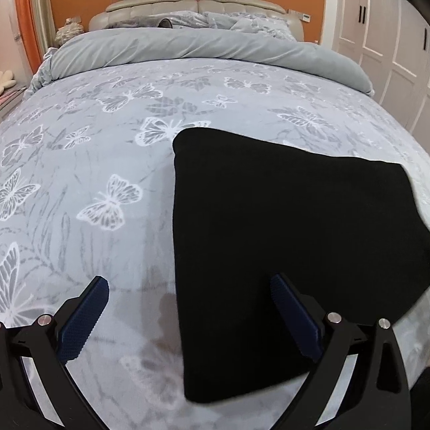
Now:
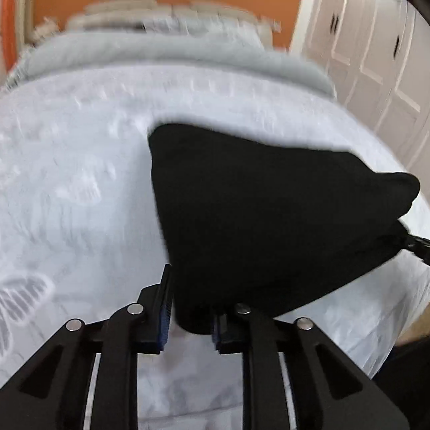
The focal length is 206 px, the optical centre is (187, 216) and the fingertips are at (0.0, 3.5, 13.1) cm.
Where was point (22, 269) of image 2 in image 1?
[41, 300]
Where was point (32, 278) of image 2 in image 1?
[50, 310]
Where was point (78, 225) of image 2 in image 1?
[99, 255]
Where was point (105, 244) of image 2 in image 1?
[127, 280]
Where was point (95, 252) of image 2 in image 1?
[116, 289]
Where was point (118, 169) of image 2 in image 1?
[144, 186]
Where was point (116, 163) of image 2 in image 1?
[142, 178]
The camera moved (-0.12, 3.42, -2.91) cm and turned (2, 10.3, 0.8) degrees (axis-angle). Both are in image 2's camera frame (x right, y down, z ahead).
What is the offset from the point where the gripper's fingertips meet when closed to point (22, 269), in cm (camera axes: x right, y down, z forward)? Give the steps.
Match in image 1: (41, 300)
Lens distortion: too large to triangulate
Estimated depth ≈ 14.7 cm
Right of the camera ≈ -16.1 cm
Down from the camera ≈ 5.2 cm
From the fingertips = (right, down, depth) - fingertips = (-16.1, 5.2, 14.7) - (0.0, 3.5, 13.1) = (-16.1, 1.7, 1.6) cm
Is that point where the fingertips would close? no
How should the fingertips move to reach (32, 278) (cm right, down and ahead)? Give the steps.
Match in image 1: (50, 310)
Lens distortion: too large to triangulate
Estimated depth ≈ 14.5 cm
Right of the camera ≈ -14.6 cm
Down from the camera ≈ 5.8 cm
From the fingertips = (right, down, depth) - fingertips = (-14.6, 5.8, 14.5) - (0.0, 3.5, 13.1) = (-14.6, 2.3, 1.4) cm
Is that point where the fingertips would close? no
